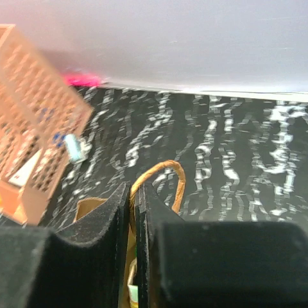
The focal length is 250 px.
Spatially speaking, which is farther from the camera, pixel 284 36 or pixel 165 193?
pixel 165 193

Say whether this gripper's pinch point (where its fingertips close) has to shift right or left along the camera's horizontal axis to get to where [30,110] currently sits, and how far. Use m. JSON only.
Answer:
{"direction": "left", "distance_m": 0.235}

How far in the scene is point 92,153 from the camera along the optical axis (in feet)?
2.01

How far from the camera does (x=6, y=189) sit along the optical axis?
21.24 inches

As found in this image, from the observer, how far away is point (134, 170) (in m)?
0.56

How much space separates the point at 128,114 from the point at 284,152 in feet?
1.16

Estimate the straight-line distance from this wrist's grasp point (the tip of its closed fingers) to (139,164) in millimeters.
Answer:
412

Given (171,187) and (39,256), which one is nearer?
(39,256)

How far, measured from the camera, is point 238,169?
490mm

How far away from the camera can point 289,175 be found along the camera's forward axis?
459mm

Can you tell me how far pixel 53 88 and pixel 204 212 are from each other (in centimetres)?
40.3

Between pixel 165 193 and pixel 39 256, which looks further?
pixel 165 193

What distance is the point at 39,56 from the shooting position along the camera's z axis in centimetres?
48.8

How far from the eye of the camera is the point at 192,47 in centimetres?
49.6

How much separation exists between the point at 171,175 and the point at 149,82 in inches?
9.73

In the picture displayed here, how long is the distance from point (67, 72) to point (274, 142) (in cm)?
57.0

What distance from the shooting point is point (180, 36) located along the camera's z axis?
48.0cm

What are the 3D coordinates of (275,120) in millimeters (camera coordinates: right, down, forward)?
(242, -66, 505)

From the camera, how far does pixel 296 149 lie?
0.47 meters

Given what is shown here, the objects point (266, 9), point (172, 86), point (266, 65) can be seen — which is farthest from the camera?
point (172, 86)

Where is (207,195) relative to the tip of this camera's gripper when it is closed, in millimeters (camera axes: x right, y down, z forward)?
(115, 62, 340)

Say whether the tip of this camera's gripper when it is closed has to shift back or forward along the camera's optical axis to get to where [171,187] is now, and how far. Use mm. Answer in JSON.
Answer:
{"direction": "forward", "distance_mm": 369}

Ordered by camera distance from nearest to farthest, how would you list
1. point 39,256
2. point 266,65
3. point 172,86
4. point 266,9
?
point 39,256
point 266,9
point 266,65
point 172,86

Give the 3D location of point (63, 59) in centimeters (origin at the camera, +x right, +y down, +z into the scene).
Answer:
(-24.0, -25.1, 66.3)

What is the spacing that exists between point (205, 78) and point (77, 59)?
1.080ft

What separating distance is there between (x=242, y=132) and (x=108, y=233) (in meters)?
0.49

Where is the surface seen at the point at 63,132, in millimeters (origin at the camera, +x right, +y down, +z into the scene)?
(-214, -50, 588)
